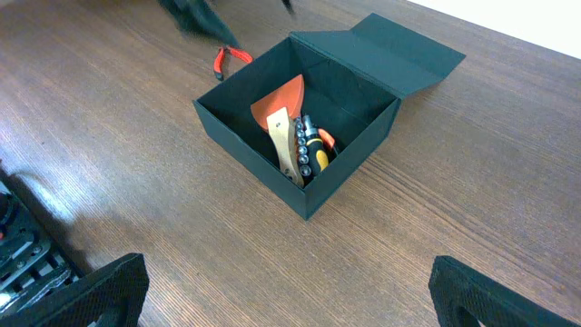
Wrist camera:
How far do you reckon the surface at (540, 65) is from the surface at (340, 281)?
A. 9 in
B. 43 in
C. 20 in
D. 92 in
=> C
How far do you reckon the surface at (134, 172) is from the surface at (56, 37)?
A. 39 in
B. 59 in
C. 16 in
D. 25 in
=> C
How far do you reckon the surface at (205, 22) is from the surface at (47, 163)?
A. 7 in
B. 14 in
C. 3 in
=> B
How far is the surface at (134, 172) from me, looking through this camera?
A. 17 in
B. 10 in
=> A
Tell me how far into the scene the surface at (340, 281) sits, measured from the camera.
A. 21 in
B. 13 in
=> B
